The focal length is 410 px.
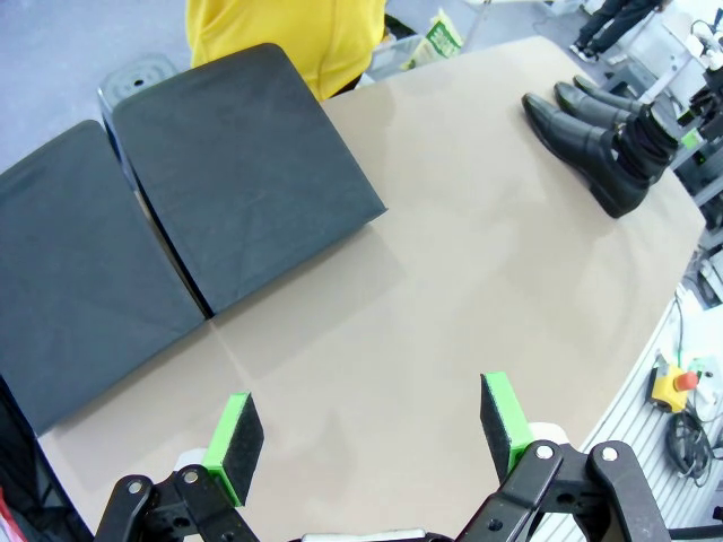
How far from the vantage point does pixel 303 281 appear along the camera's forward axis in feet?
1.500

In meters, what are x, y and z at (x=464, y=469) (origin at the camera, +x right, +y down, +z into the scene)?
(0.112, 0.214, 0.416)

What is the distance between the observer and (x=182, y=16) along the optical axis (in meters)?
1.724

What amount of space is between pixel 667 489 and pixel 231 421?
0.908m

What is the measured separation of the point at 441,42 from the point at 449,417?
1.787 metres

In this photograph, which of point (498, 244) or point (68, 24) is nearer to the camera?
point (498, 244)

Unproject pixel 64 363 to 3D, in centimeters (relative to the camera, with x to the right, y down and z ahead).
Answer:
(-27.4, 7.8, 30.0)

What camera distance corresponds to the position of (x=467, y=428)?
0.435 meters

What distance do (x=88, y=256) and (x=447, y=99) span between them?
0.563 meters

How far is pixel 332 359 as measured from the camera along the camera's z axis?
1.420ft

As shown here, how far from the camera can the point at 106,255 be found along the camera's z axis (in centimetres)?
33.1

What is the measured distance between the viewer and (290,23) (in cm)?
51.6

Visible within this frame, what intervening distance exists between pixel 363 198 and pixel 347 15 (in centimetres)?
33.5

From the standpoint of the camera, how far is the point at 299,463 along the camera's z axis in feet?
1.263

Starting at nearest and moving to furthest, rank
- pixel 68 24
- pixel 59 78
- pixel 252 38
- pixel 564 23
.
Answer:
pixel 252 38
pixel 59 78
pixel 68 24
pixel 564 23

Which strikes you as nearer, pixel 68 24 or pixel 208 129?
pixel 208 129

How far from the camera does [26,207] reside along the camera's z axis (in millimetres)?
302
